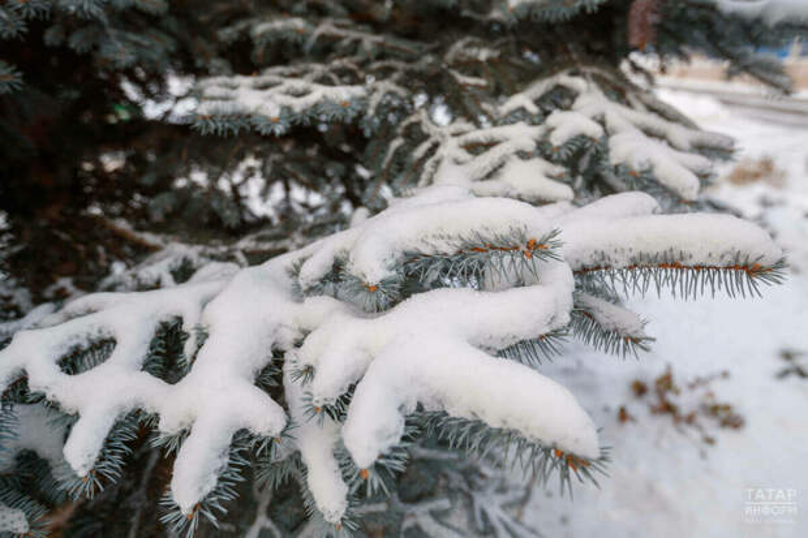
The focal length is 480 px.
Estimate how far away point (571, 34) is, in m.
0.611
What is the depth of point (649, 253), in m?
0.333
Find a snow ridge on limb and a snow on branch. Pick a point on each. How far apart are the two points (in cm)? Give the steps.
Snow ridge on limb: pixel (622, 130), depth ~ 48.3 cm
Snow on branch: pixel (484, 159), depth ~ 49.1 cm
Gap in the image plane ~ 14.1 cm
Depth gap = 49.1 - 48.3 = 0.8 cm
Total distance = sqrt(gap in the image plane**2 + depth gap**2) = sqrt(14.1**2 + 0.8**2) = 14.1 cm
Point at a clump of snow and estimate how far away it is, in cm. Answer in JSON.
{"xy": [317, 453], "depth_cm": 36.1}
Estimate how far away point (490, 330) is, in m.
0.322
